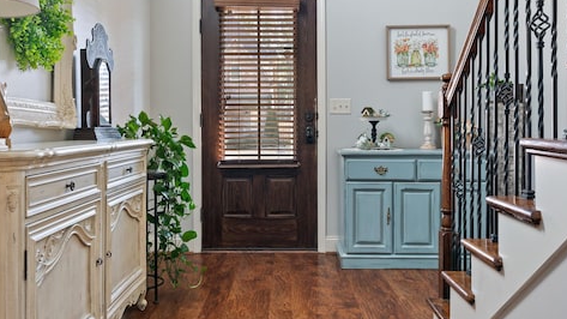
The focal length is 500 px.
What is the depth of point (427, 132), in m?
3.832
